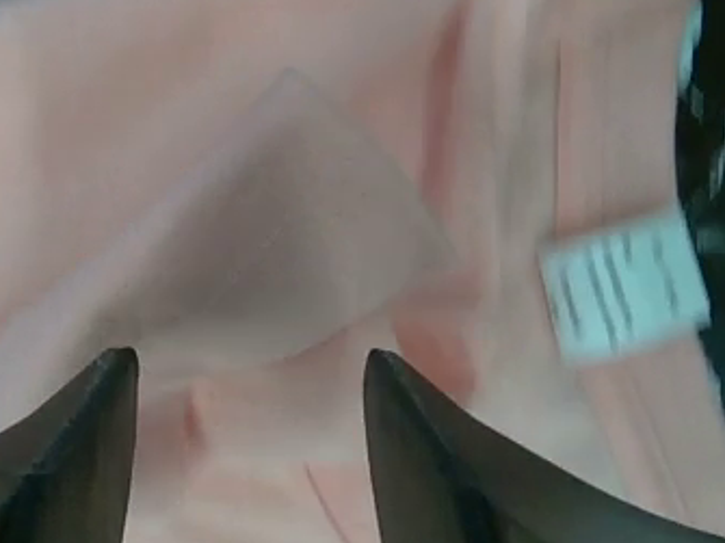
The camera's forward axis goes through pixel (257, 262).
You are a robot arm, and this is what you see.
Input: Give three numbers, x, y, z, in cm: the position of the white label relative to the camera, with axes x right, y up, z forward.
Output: (8.3, -0.5, 19.0)
